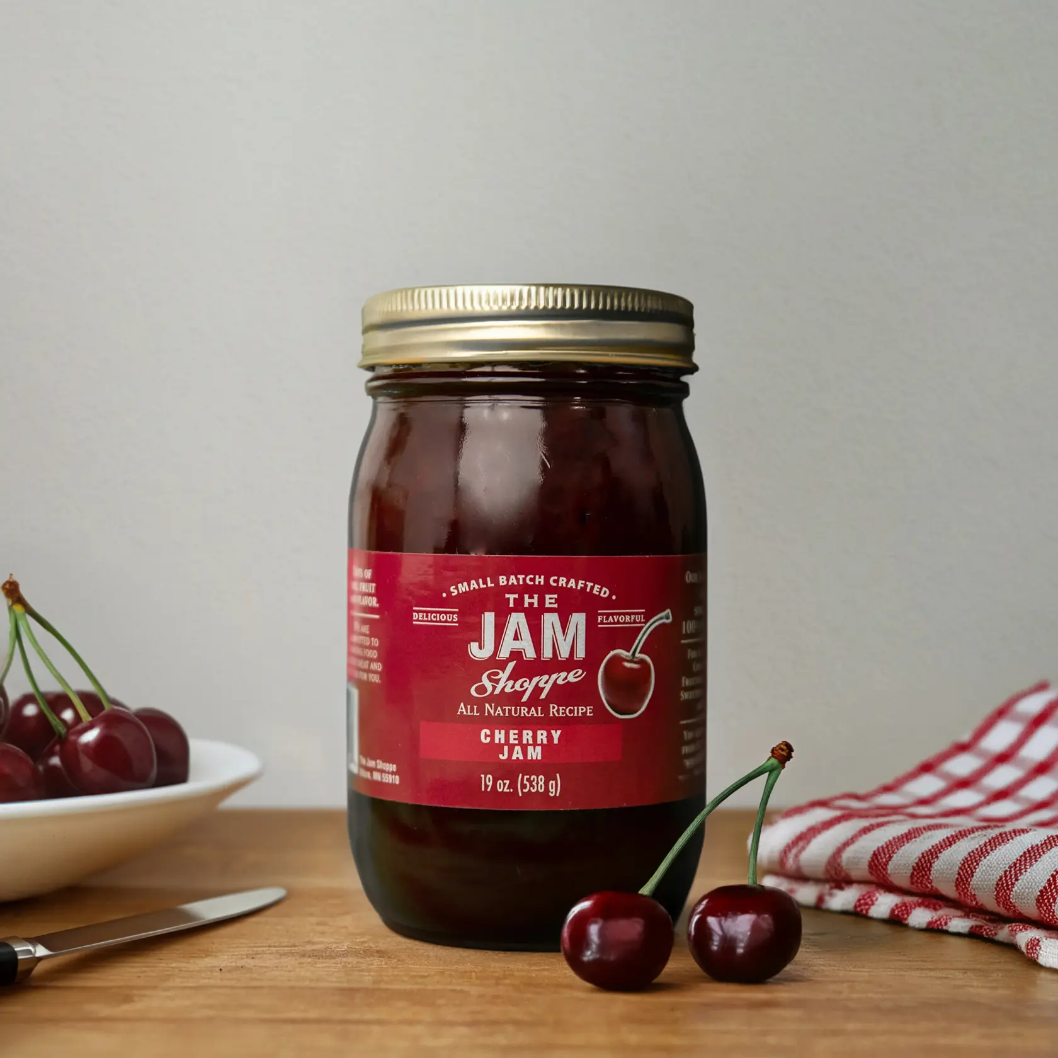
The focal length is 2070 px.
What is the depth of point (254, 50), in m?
0.562
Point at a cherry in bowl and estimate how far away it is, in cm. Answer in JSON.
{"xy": [109, 754], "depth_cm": 45.3}
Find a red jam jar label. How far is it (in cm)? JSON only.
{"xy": [525, 681], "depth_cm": 41.5}
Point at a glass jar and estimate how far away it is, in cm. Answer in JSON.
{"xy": [522, 608], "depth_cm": 41.4}
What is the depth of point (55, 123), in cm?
56.5
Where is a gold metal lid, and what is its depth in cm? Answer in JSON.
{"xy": [528, 325], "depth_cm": 41.4}
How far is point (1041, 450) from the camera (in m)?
0.574
